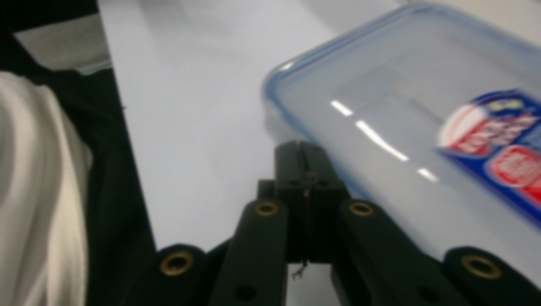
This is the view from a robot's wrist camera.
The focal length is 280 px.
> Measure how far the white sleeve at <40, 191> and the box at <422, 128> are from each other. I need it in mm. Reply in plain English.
In the real scene, the white sleeve at <40, 191> and the box at <422, 128> are separated by 263 mm, point to point.
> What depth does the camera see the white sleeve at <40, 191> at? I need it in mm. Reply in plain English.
The picture puts the white sleeve at <40, 191> at a depth of 185 mm.
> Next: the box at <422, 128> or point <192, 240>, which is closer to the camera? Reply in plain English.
Of the box at <422, 128> and point <192, 240>, the lower depth value goes to point <192, 240>.
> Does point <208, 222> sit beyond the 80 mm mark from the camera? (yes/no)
yes
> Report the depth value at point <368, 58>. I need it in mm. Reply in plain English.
Relative to the camera, point <368, 58> sits at a depth of 232 mm.
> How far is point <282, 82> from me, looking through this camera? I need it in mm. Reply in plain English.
The z-distance from the camera to point <282, 82> is 221 mm.
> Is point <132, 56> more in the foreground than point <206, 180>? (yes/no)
no
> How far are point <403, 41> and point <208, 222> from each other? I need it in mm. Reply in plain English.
The actual distance between point <403, 41> and point <208, 222> is close to 222 mm.
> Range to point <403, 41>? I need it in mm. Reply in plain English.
Point <403, 41> is at a depth of 242 mm.
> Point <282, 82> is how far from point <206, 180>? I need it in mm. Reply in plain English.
Point <206, 180> and point <282, 82> are 100 mm apart.
